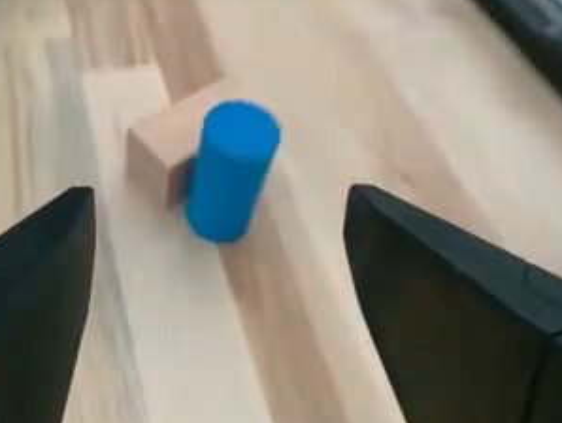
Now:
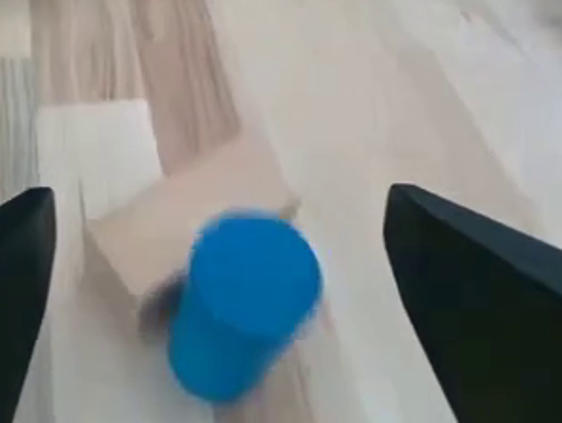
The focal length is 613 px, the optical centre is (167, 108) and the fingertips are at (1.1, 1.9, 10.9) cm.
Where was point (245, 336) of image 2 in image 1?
[241, 164]
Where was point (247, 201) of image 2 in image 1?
[235, 98]
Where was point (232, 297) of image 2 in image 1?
[232, 142]
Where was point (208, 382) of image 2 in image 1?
[215, 224]
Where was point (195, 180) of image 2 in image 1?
[196, 99]
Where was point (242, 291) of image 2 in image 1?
[237, 139]
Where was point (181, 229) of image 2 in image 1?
[191, 123]
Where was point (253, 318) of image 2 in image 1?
[245, 152]
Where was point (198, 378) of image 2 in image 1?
[208, 224]
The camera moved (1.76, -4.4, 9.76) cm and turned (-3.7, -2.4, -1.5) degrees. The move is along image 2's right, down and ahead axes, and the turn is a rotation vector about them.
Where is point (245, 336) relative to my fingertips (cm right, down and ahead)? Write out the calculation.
Same point in image 1: (241, 164)
Lens distortion: small
With the camera's turn undone = (241, 164) rotated by (3.7, 2.4, 1.5) degrees = (266, 127)
Parallax in y = 127 − 336 = -209 px
Pixels from centre = 127 − 108 = 19 px
Depth = (focal length × move down − pixels from centre × move ahead) / parallax = (613 × (-4.4) − 19 × 9.76) / (-209) = (-2697.2 − 185.44) / (-209) = -2882.64 / (-209) = 13.8 cm
Right of the camera = (x − centre x) × depth / focal length = (245 − 167) × 13.8 / 613 = 1.8 cm
Down from the camera = (y − centre y) × depth / focal length = (336 − 108) × 13.8 / 613 = 5.1 cm
Offset = (right, down, depth) − fingertips = (1.8, 5.1, 13.8) − (1.1, 1.9, 10.9) = (0.7, 3.2, 2.9) cm
Would closing now pinch that exact spot? no
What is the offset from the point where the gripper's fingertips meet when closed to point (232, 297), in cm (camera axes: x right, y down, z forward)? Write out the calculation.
Same point in image 1: (232, 142)
Lens distortion: small
With the camera's turn undone = (232, 142) rotated by (3.7, 2.4, 1.5) degrees = (258, 104)
Parallax in y = 104 − 297 = -193 px
Pixels from centre = 104 − 108 = -4 px
Depth = (focal length × move down − pixels from centre × move ahead) / parallax = (613 × (-4.4) − (-4) × 9.76) / (-193) = (-2697.2 − (-39.04)) / (-193) = -2658.16 / (-193) = 13.8 cm
Right of the camera = (x − centre x) × depth / focal length = (232 − 167) × 13.8 / 613 = 1.5 cm
Down from the camera = (y − centre y) × depth / focal length = (297 − 108) × 13.8 / 613 = 4.3 cm
Offset = (right, down, depth) − fingertips = (1.5, 4.3, 13.8) − (1.1, 1.9, 10.9) = (0.4, 2.4, 2.9) cm
Would closing now pinch that exact spot? no
